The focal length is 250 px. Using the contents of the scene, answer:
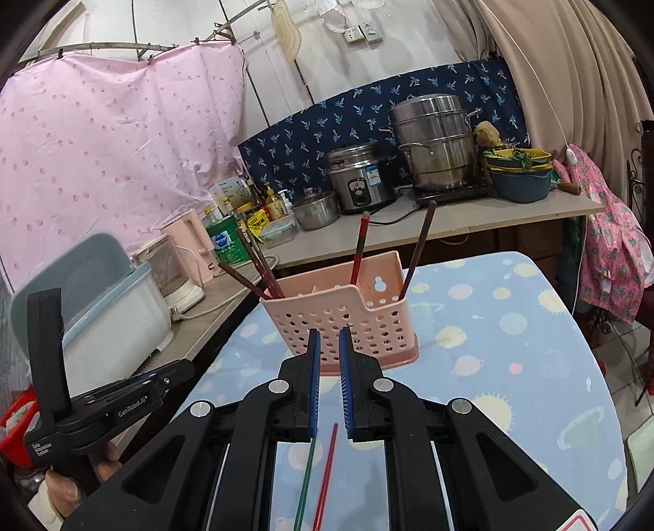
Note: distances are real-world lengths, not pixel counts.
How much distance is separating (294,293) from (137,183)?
2.554 feet

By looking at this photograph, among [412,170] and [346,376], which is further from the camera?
[412,170]

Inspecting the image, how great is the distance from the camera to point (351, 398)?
7.7 cm

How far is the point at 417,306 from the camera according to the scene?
43.0 cm

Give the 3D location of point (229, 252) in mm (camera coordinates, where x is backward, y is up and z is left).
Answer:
(-860, 80, 358)

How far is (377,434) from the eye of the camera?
65 millimetres

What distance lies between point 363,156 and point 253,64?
95.1cm

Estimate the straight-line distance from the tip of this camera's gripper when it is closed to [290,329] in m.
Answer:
0.221

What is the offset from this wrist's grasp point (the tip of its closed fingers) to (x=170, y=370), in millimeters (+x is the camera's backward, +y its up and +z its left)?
(-45, -46, 136)

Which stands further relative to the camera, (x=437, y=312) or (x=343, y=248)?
(x=343, y=248)

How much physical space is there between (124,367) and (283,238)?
2.332 ft

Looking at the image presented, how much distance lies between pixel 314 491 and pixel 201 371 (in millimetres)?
392

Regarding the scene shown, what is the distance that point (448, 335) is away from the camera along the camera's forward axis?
0.341 m

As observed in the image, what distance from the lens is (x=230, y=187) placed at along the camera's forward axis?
1.185 meters

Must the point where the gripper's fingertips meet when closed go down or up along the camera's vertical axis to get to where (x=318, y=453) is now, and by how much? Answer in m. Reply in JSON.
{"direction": "down", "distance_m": 0.179}

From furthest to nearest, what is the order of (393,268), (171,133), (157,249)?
(171,133) > (157,249) > (393,268)

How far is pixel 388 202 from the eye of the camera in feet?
3.141

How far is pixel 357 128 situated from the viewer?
102.5 cm

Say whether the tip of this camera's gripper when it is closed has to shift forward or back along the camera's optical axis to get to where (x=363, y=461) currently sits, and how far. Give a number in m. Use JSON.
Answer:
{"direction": "forward", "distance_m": 0.094}

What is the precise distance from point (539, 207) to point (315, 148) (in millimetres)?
1008

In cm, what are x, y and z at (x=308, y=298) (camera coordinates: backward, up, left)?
(-30.1, -2.9, 2.4)

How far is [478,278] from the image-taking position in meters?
0.427

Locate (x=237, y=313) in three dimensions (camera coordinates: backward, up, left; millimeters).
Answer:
(-626, -101, 237)

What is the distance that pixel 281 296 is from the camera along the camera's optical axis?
1.214 feet

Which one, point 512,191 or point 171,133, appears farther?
point 171,133

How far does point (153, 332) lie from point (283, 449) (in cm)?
38.2

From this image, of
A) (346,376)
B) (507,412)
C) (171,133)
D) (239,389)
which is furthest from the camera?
(171,133)
